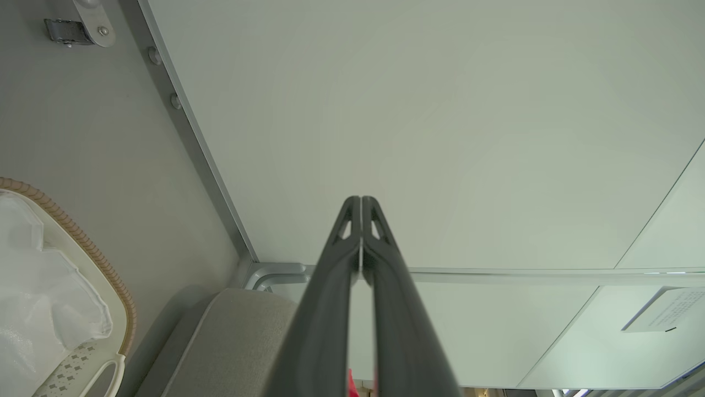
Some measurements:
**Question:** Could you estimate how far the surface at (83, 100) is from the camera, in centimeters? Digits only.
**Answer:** 43.5

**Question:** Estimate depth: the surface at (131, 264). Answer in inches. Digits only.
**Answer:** 20.5

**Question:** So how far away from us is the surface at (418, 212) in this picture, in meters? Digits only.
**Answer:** 0.709

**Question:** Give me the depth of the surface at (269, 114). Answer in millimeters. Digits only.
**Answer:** 586

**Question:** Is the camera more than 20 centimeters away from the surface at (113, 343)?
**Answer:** Yes

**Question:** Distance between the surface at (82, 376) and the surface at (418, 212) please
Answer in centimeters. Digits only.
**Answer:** 68.8

